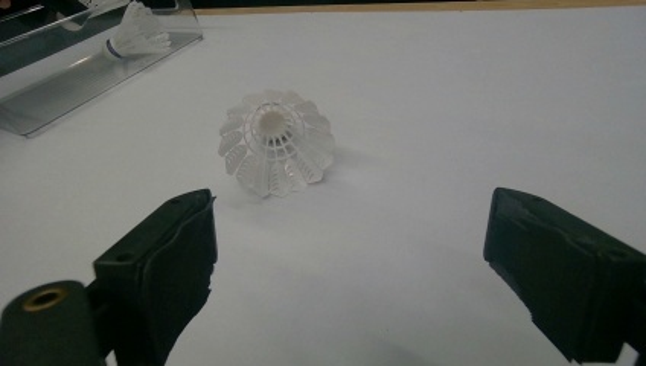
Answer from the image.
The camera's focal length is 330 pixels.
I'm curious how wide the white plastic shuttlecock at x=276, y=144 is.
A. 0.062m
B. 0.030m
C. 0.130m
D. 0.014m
A
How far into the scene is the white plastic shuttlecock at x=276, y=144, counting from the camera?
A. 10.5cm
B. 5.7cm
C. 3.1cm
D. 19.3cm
D
